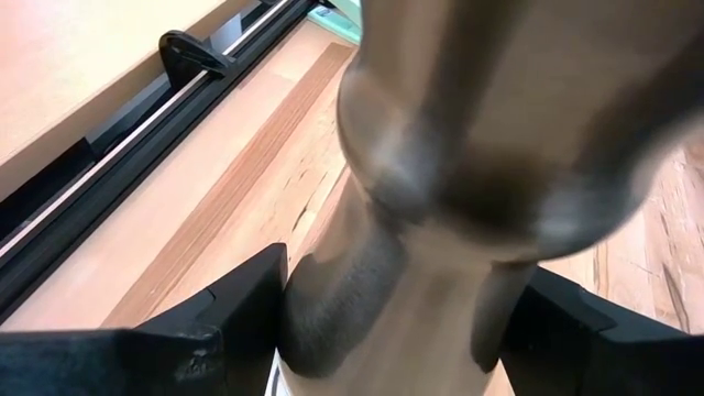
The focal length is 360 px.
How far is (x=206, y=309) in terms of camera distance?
0.212 ft

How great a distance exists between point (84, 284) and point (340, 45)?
0.328 meters

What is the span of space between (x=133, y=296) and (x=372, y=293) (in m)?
0.220

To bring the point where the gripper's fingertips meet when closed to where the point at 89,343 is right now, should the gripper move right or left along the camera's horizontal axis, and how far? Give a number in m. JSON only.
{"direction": "left", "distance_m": 0.036}

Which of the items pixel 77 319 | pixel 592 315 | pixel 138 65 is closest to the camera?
pixel 592 315

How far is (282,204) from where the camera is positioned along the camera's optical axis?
280 millimetres

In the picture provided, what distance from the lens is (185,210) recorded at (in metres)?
0.266

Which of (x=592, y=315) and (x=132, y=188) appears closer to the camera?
(x=592, y=315)

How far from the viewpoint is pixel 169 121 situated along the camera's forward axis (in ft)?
1.002

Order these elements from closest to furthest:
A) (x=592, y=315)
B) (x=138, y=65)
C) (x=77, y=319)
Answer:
(x=592, y=315), (x=77, y=319), (x=138, y=65)

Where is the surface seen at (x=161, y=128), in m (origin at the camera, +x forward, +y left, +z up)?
(0.301, 0.165, 0.062)

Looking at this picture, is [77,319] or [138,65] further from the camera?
[138,65]

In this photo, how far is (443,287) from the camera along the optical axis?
0.210ft

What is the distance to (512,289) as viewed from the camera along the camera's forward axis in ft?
0.225

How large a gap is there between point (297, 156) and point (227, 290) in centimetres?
24.3

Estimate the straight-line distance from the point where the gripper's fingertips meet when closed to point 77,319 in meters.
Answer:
0.215

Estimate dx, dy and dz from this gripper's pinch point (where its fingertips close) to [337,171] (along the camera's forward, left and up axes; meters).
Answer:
(0.195, 0.025, 0.045)

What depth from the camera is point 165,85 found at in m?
0.331

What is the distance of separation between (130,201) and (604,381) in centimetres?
29.5

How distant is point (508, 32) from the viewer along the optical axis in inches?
1.76

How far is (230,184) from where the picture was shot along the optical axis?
0.933ft

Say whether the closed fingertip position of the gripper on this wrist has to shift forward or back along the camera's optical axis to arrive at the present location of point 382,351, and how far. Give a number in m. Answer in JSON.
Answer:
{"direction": "back", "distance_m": 0.039}

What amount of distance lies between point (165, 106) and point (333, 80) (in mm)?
161

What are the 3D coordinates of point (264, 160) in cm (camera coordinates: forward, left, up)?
(30.2, 7.7, 3.5)

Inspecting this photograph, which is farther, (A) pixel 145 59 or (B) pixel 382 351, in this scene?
(A) pixel 145 59

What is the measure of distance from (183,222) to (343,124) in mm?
234

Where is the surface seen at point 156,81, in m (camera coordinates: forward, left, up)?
(0.334, 0.187, 0.113)
